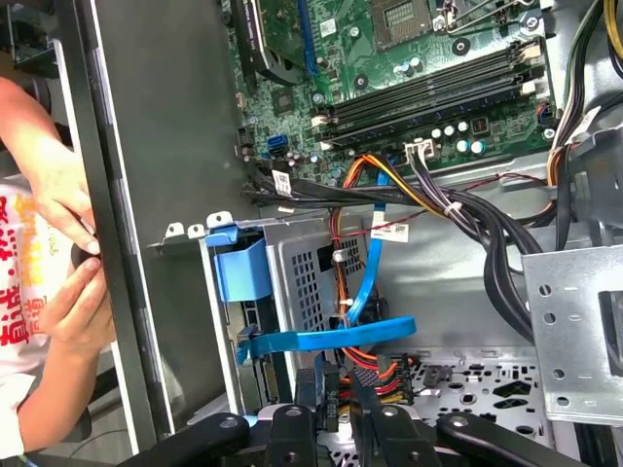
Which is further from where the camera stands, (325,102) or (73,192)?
(73,192)

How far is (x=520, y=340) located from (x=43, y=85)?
0.80 m

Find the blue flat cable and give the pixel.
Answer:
(331,339)

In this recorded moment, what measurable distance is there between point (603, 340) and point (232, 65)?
0.35 m

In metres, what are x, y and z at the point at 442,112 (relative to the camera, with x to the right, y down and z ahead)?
(0.090, -0.085, 0.259)

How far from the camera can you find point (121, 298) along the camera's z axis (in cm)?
22.3

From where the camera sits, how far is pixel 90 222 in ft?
1.40

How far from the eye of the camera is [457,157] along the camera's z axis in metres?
0.27

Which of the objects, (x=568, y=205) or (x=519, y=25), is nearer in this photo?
(x=568, y=205)

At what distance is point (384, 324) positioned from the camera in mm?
171

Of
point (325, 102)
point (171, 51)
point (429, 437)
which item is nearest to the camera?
point (429, 437)

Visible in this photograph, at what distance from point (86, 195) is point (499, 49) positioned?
17.06 inches

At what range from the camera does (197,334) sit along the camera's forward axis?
0.896 ft

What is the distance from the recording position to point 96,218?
0.23 m

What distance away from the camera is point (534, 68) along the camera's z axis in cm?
23.5

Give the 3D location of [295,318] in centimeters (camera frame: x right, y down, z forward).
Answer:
(-0.8, 4.4, 21.3)

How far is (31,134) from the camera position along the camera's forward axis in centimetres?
50.9
